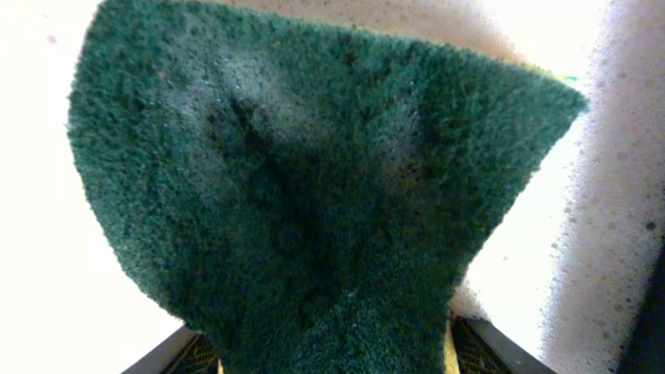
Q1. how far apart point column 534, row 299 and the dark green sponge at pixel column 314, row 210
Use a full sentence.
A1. Point column 534, row 299 and the dark green sponge at pixel column 314, row 210 sit about 2.2 inches from each other.

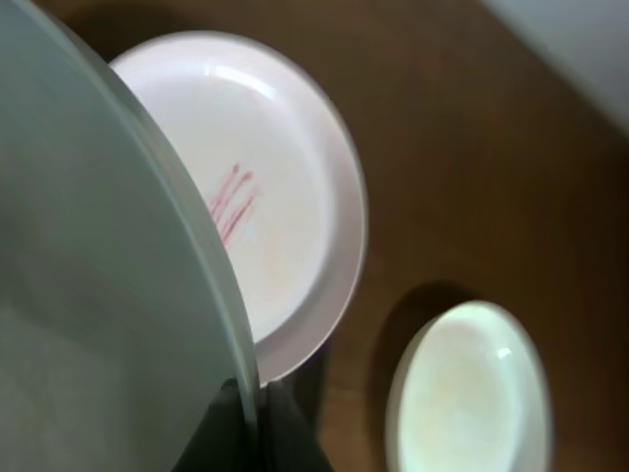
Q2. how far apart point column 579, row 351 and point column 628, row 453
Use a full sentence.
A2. Point column 579, row 351 and point column 628, row 453 sit about 5.2 inches from each other.

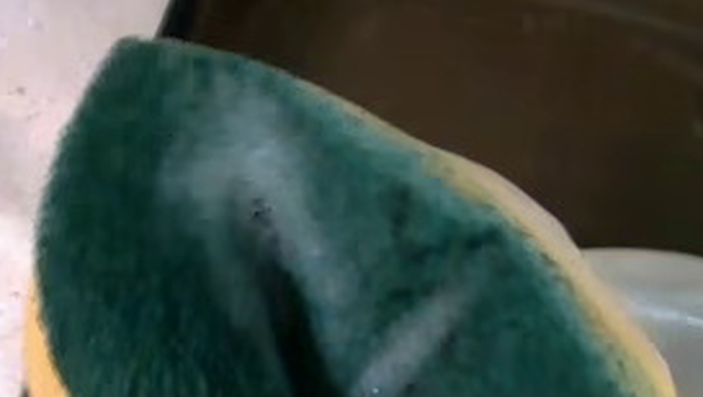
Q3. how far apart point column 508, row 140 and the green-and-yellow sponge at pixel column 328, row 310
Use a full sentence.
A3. Point column 508, row 140 and the green-and-yellow sponge at pixel column 328, row 310 sit about 6.2 inches from each other.

